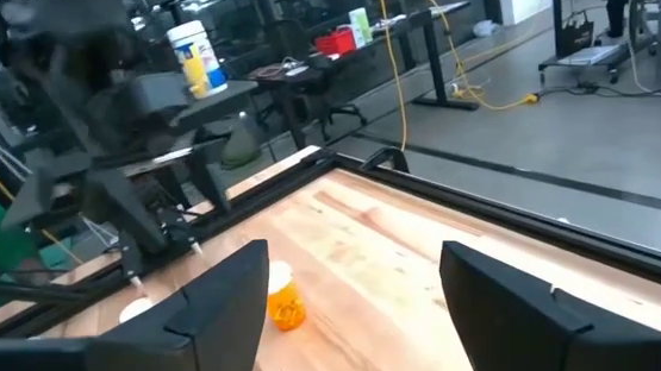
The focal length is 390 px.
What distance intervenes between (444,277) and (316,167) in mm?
688

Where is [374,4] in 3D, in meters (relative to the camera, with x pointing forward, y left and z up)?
(3.457, -0.393, 1.626)

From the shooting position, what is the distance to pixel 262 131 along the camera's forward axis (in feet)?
12.329

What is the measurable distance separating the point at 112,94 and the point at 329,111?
134.60 inches

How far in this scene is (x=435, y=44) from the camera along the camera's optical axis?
335.5 cm

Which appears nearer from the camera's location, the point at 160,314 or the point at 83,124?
the point at 160,314

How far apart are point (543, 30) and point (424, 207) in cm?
473.7

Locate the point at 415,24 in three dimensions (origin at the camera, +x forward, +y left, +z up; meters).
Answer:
(2.845, -0.621, 1.187)

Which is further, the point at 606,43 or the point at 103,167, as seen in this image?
the point at 606,43

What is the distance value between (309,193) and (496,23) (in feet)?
15.800

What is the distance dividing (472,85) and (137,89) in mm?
3817

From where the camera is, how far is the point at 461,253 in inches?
3.72

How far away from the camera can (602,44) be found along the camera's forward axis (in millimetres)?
3207

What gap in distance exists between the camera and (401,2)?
3440 mm

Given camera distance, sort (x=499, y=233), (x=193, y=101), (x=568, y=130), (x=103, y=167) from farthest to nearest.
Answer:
(x=568, y=130), (x=193, y=101), (x=499, y=233), (x=103, y=167)

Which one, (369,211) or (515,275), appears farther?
(369,211)

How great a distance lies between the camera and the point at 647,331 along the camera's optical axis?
0.059 m

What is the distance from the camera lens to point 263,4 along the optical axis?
11.199 feet

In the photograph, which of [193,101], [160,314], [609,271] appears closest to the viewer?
[160,314]

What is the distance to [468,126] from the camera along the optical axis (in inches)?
118.66

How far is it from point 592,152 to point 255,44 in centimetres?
279.8

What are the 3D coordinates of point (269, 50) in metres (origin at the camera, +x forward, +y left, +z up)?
(3.456, 0.546, 1.213)

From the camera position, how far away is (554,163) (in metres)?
2.210
